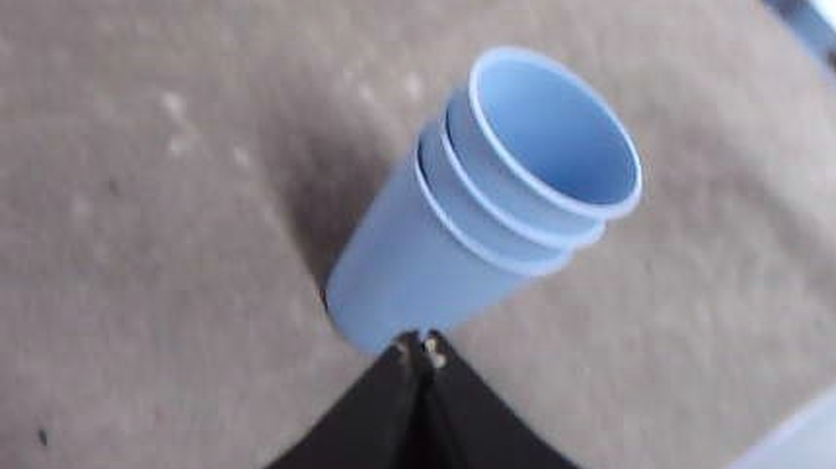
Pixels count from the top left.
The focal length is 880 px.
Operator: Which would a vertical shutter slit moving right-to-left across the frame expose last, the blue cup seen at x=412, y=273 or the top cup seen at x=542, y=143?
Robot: The blue cup
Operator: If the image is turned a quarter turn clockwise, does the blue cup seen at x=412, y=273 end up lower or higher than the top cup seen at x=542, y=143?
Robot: Higher
